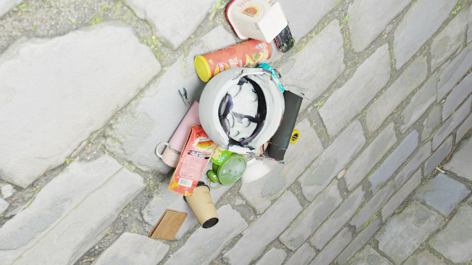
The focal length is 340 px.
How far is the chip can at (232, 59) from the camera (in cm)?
92.5
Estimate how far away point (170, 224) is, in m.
1.14
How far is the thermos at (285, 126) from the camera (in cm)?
116.7
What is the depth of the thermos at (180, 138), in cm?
96.3
